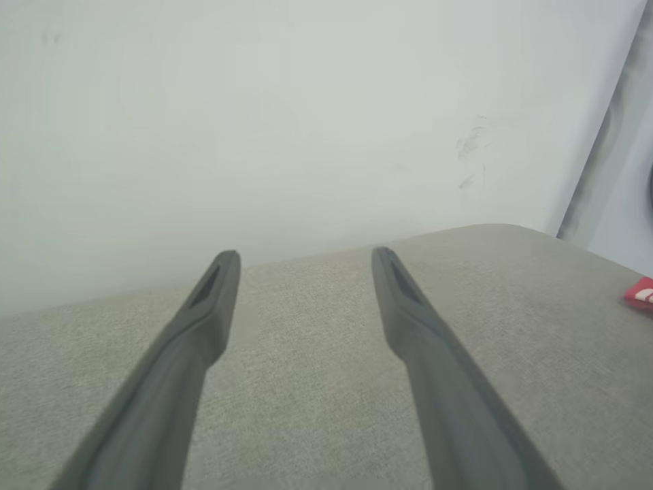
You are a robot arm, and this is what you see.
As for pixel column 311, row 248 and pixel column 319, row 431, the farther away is pixel column 311, row 248.
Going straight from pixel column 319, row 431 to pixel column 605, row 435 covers 20 centimetres.
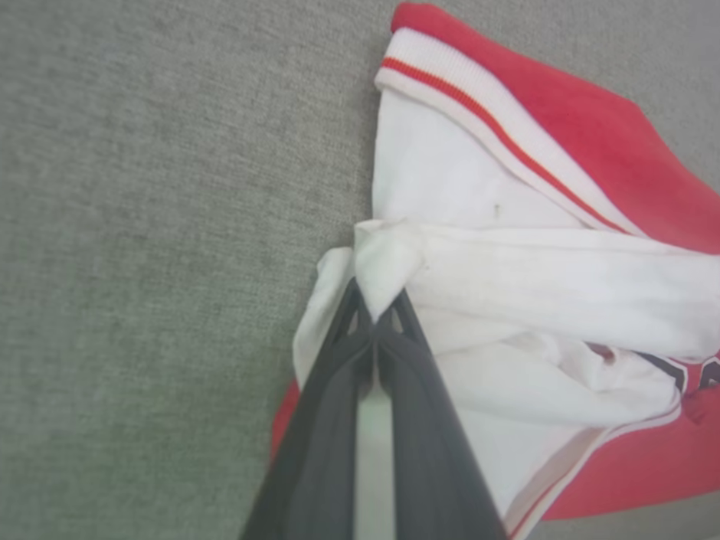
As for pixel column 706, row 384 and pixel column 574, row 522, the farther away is pixel column 706, row 384.
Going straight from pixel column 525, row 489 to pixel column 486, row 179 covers 12 centimetres.
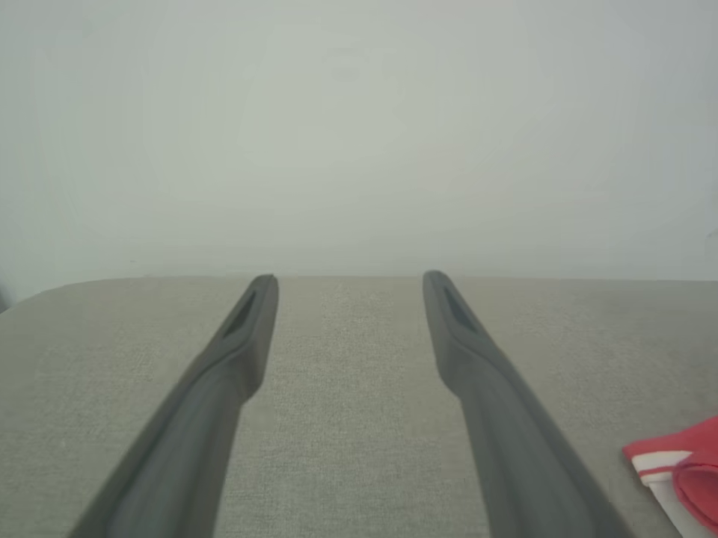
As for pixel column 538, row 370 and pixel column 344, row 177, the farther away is pixel column 344, row 177.
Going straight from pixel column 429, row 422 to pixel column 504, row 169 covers 49 centimetres.
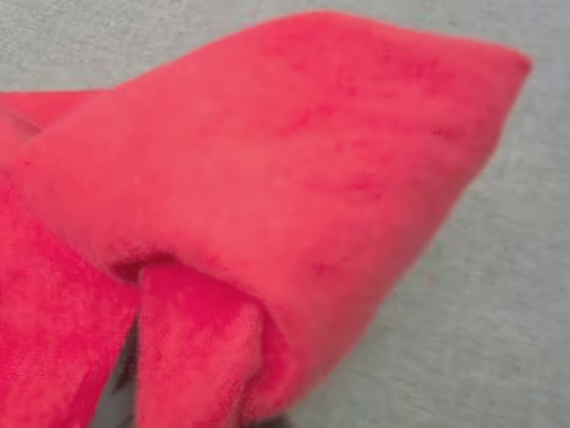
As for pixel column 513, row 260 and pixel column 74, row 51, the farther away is pixel column 74, row 51.
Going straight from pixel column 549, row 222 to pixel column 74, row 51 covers 21 centimetres.
